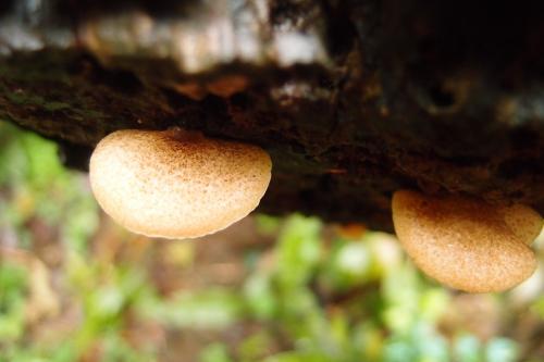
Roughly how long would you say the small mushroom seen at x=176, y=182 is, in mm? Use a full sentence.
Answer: The longest side of the small mushroom seen at x=176, y=182 is approximately 25 millimeters.
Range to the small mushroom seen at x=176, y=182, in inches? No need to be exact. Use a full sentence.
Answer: From the viewpoint of this photo, the small mushroom seen at x=176, y=182 is 5 inches away.
